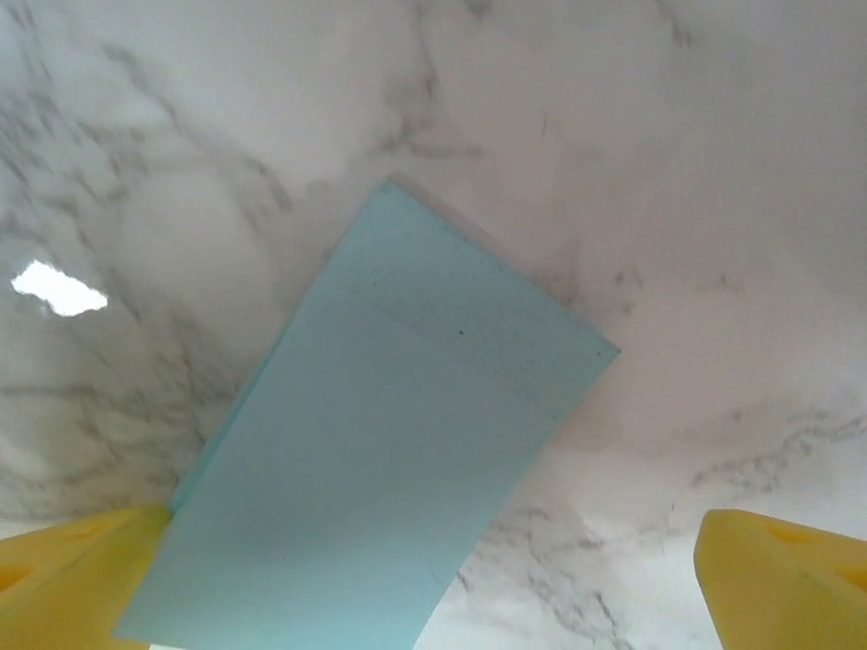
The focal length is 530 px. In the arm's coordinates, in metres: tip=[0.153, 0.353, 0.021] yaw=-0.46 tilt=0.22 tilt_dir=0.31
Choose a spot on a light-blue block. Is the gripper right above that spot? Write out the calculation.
Light-blue block: at (393, 447)
Where the gripper would land: (437, 510)
Offset right in the picture: about -0.008 m
Offset up in the picture: about 0.014 m
Picture right, in the arm's axes = (cos(yaw), sin(yaw)) = (cos(-0.46), sin(-0.46)) = (0.896, -0.444)
Picture up, in the arm's axes = (-sin(yaw), cos(yaw)) = (0.444, 0.896)
Move = offset right * picture right + offset up * picture up = -0.008 * (0.896, -0.444) + 0.014 * (0.444, 0.896) = (-0.001, 0.016) m
Target = tip + move = (0.153, 0.353) + (-0.001, 0.016) = (0.152, 0.369) m
Distance to move = sqrt((-0.001)^2 + 0.016^2) = 0.016 m
Lined up (within 0.02 m)? 0.016 < 0.02, so yes
